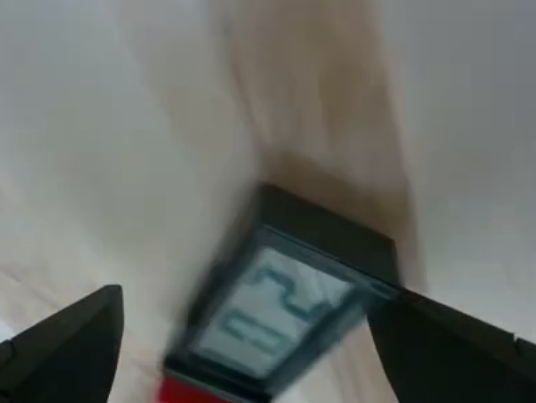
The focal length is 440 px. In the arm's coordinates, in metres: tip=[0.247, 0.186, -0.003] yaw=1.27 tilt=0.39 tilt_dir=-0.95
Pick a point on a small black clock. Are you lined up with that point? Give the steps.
Small black clock: pixel (301, 277)
Going straight down, the gripper lands at: (253, 303)
Offset right in the image ≈ 0.010 m
Offset up in the image ≈ 0.015 m
Image right, in the arm's axes = (cos(yaw), sin(yaw)) = (cos(1.27), sin(1.27)) = (0.296, 0.955)
Image up, in the arm's axes = (-sin(yaw), cos(yaw)) = (-0.955, 0.296)
Move = offset right × image right + offset up × image up = 0.010 × (0.296, 0.955) + 0.015 × (-0.955, 0.296) = (-0.011, 0.014) m
Goal = tip + move = (0.247, 0.186) + (-0.011, 0.014) = (0.236, 0.200) m
Length of the move = √((-0.011)² + 0.014²) = 0.018 m
Lined up (within 0.02 m)? 0.018 < 0.02, so yes
